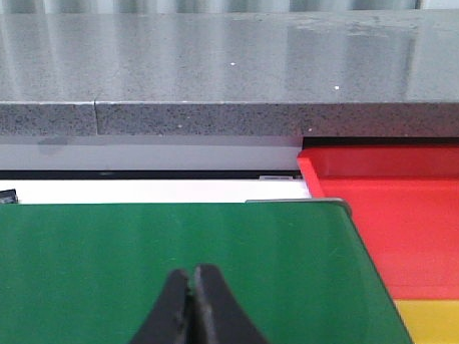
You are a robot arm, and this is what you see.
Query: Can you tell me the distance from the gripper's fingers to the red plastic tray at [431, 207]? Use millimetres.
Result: 442 millimeters
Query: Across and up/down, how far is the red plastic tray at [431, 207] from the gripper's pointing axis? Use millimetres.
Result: right by 234 millimeters, then down by 135 millimeters
